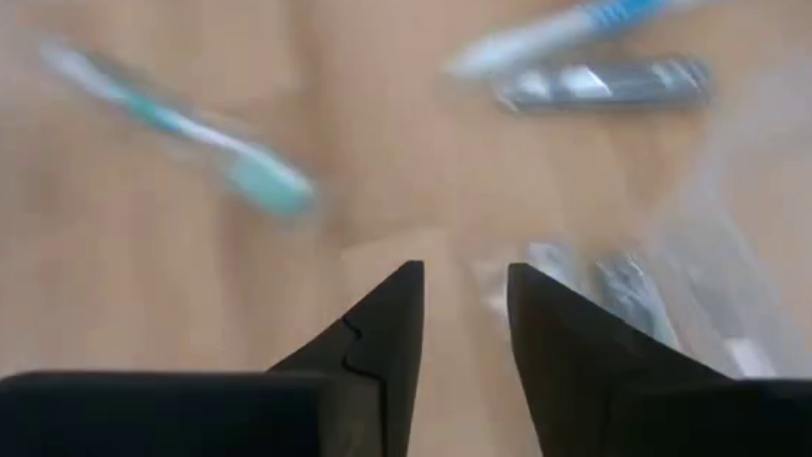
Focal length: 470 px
<question>In which direction, rightward or leftward from the camera, would a sideways sweep of the teal toothbrush at (270, 184) bring it into contact with the blue toothbrush at (608, 15)?</question>
<answer>rightward</answer>
<question>If a robot that mixes up left and right were told to grab the one on the right in this view, which of the teal toothbrush at (270, 184) or the blue toothbrush at (608, 15) would it grab?</question>
<answer>the teal toothbrush</answer>
<question>After rotating the image 180 degrees, would the blue toothbrush at (608, 15) be shown lower than the teal toothbrush at (270, 184)?</question>
<answer>yes</answer>
